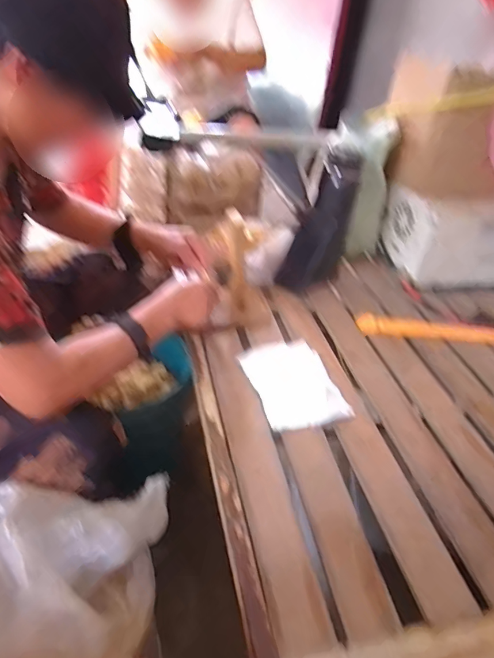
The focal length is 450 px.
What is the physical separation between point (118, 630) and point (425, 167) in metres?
0.92

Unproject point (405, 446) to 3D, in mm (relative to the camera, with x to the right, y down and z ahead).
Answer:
(219, 163, 617)

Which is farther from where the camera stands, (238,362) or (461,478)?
(238,362)

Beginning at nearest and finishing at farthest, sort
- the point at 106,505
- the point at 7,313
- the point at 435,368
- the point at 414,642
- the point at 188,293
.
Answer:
the point at 414,642
the point at 7,313
the point at 106,505
the point at 188,293
the point at 435,368

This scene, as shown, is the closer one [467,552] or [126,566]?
[467,552]

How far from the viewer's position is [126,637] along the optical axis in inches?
21.71

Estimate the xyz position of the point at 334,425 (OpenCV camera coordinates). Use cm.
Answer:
(12.2, 13.6, 62.2)

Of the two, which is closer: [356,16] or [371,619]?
[371,619]

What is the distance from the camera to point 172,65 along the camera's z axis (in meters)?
1.52

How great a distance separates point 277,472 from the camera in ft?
1.79

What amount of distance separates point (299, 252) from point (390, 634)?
61.2cm

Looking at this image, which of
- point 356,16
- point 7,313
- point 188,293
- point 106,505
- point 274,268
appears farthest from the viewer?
point 356,16

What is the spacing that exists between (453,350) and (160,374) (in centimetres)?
53.2

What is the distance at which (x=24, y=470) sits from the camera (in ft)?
1.82

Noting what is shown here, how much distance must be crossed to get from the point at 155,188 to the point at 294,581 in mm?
937

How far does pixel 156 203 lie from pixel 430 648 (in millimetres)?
1027

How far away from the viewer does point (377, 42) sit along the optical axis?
1726 millimetres

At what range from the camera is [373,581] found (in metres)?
0.47

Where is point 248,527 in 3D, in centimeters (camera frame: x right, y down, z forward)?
(0.2, 22.2, 49.6)

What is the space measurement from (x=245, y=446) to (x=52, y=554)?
0.864 ft

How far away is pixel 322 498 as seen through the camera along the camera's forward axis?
54.7 centimetres

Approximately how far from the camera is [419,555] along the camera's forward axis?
483mm

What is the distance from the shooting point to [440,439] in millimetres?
636
